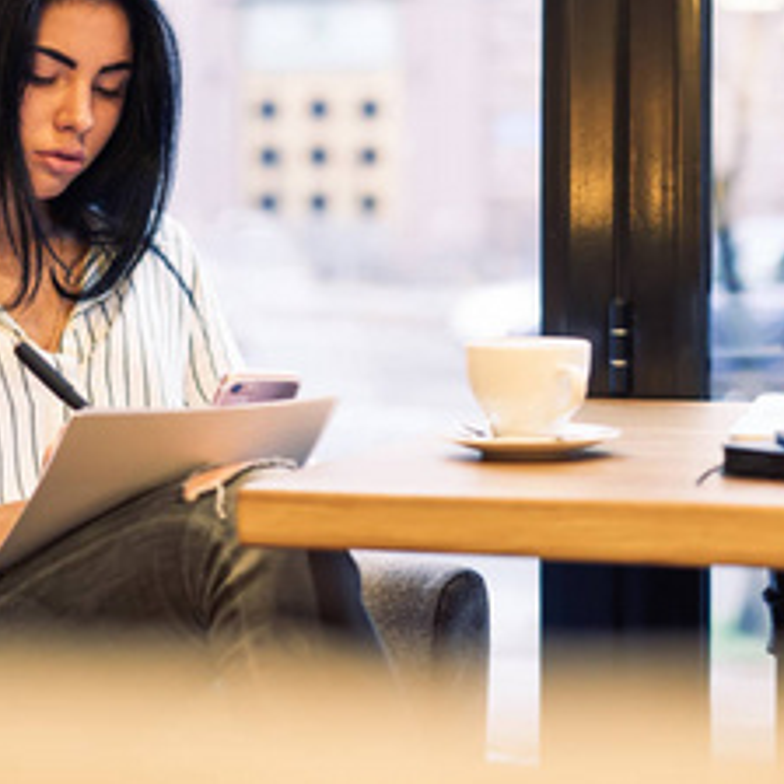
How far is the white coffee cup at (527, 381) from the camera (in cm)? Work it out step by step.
Edge pixels: (466, 373), (590, 373)
Real span ~ 9.0 cm
Span in the image = 590 - 466 = 124 px
Focal length ~ 1760 px
Distance from the camera = focal length * real span / span in the image = 1760 * 9.0 / 124 = 127.7 cm
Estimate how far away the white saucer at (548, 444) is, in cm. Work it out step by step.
Edge pixels: (453, 441), (619, 436)
Real span ~ 11.9 cm
Span in the image = sqrt((619 - 453)**2 + (441 - 436)**2) = 166 px
Distance from the camera = focal length * real span / span in the image = 1760 * 11.9 / 166 = 126.2 cm
